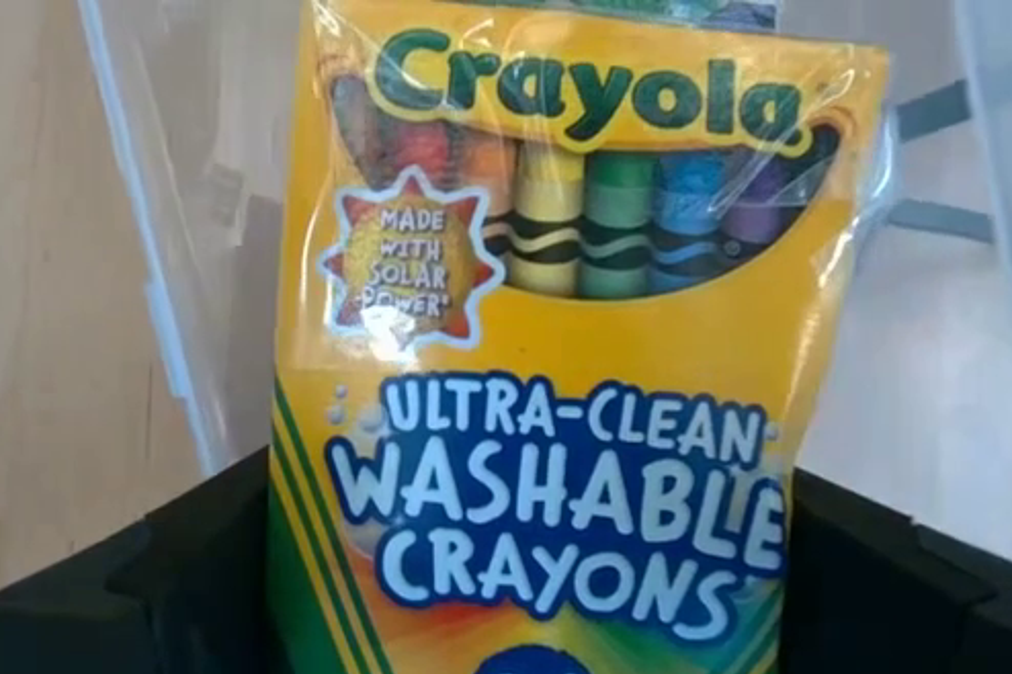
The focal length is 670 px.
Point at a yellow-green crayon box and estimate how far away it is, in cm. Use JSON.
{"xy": [554, 349], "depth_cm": 8.0}
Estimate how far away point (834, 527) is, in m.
0.071
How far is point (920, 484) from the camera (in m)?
0.268
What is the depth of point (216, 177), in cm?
17.0
